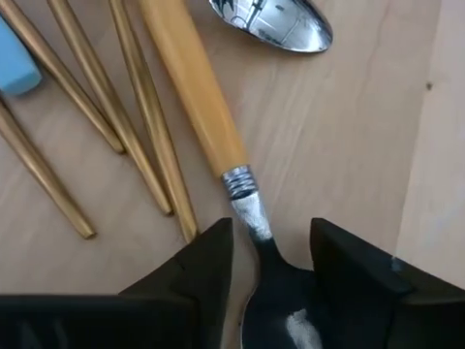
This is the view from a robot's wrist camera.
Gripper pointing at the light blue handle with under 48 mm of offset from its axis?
no
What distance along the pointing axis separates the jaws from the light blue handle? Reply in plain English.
That'd be 16 mm.
